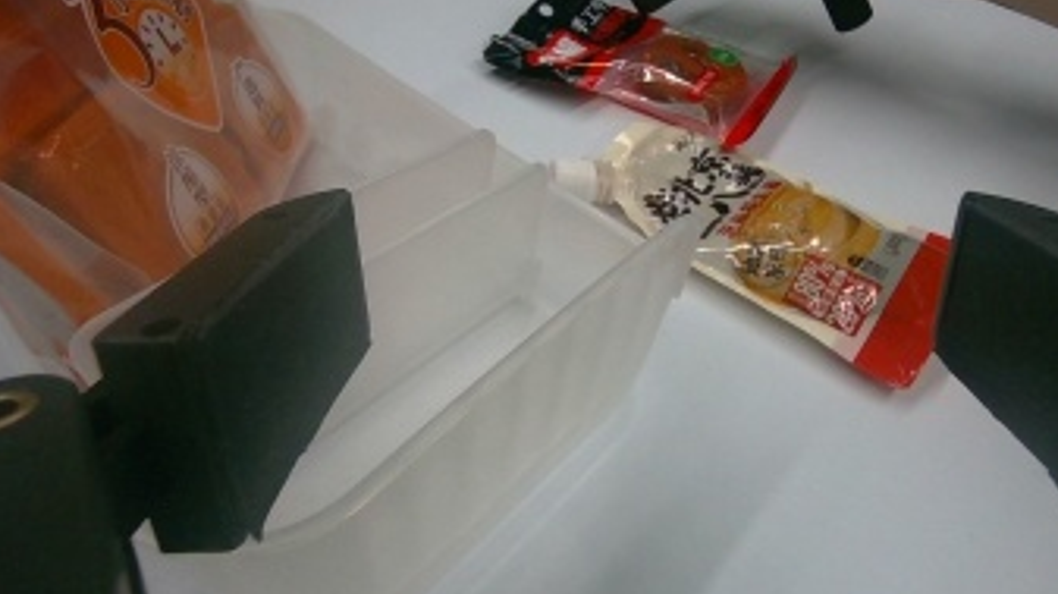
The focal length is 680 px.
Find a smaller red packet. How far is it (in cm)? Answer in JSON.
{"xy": [588, 45], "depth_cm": 38.4}
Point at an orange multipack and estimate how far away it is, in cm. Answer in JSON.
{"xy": [127, 133], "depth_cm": 17.1}
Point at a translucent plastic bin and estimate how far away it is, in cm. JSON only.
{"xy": [519, 287], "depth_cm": 24.8}
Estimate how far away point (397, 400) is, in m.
0.218
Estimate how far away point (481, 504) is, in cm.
16.3
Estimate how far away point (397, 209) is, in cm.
20.8
